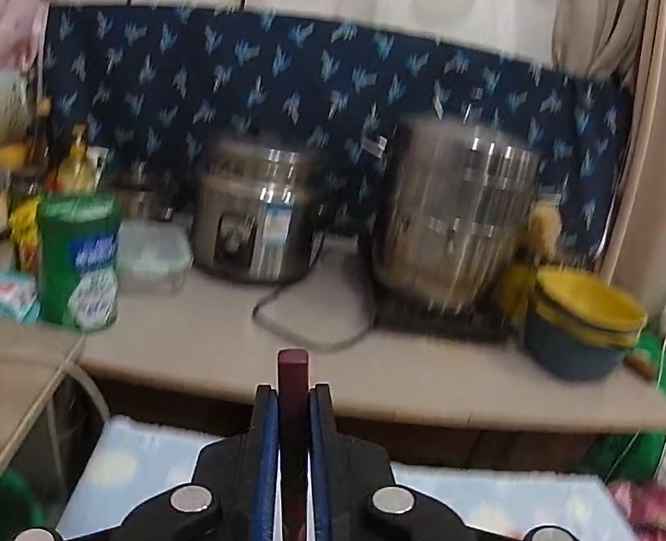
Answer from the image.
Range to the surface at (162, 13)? Approx. 998 mm
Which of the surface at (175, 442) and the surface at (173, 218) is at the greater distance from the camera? The surface at (173, 218)
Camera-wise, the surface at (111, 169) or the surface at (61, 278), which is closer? The surface at (61, 278)
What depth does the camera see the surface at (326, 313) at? Approx. 919 mm
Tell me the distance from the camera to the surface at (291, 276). Approx. 993 mm
